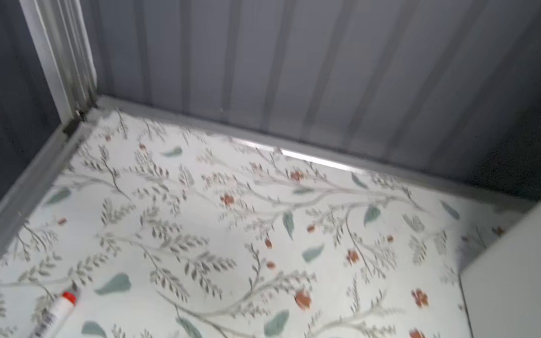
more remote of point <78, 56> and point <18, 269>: point <78, 56>
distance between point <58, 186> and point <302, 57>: 0.30 m
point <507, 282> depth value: 0.30 m
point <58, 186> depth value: 0.34 m
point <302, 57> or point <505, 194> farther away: point <505, 194>
